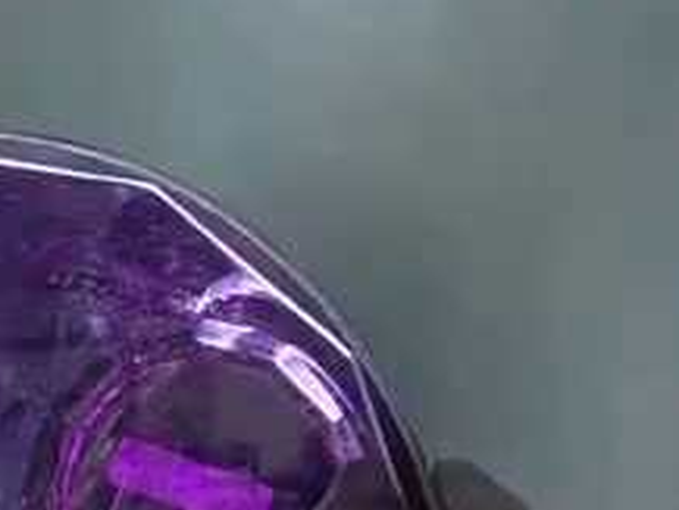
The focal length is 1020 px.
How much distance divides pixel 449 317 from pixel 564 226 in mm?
30

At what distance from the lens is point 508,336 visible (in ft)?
0.683

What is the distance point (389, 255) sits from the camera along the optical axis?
208 mm

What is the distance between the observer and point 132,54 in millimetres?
209

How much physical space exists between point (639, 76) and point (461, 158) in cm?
4.0

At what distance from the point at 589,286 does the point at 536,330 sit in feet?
0.047

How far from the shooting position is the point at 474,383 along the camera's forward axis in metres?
0.207

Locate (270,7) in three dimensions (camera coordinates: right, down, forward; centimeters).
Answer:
(-1.4, -5.0, 21.0)

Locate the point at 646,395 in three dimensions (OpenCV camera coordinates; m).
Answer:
(0.063, 0.029, 0.208)

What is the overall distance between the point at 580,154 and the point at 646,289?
31 mm

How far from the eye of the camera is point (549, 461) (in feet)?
0.679

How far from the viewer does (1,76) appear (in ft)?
0.681

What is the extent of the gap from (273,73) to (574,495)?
0.349 feet

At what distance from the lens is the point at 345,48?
0.690 ft

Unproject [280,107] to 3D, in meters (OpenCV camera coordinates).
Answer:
(-0.012, -0.030, 0.209)

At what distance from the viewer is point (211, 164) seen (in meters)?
0.208

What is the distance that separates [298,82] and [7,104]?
0.059 metres

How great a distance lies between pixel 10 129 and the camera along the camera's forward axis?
20.7cm
